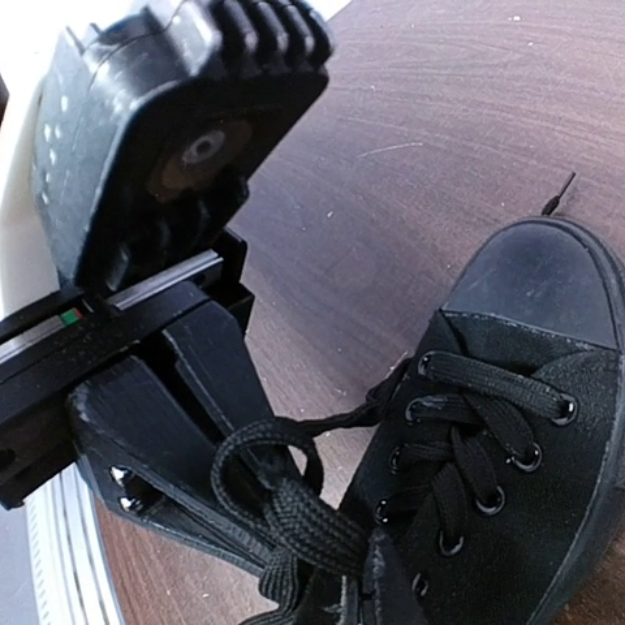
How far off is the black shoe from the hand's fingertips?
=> 4.6 centimetres.
